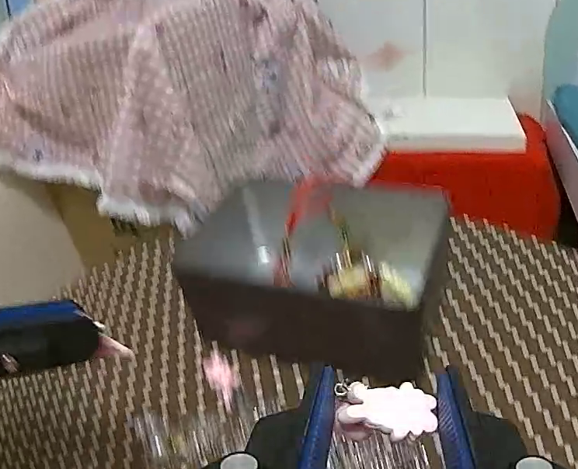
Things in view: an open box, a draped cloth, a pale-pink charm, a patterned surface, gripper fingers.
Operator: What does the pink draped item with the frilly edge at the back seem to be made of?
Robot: It seems to be made of fabric.
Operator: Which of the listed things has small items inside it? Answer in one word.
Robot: Box
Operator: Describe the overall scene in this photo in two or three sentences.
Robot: An open dark box with a few small items inside sits on a brown patterned surface, with more small, blurry items lying in front of it. A gripper with blue and black fingers is at the bottom edge, close to a pale-pink charm. Behind the box are a draped pink cloth with a pale frilly edge and a white flat object resting on something red.
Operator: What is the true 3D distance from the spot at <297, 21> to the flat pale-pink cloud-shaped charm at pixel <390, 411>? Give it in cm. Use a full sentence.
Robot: A straight line from the spot at <297, 21> to the flat pale-pink cloud-shaped charm at pixel <390, 411> would be 112.3 cm long.
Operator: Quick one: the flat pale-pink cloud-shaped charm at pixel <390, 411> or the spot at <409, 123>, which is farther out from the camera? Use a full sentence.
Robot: Comparing how far the spot at <409, 123> and the flat pale-pink cloud-shaped charm at pixel <390, 411> are from the camera, the farther is the spot at <409, 123>.
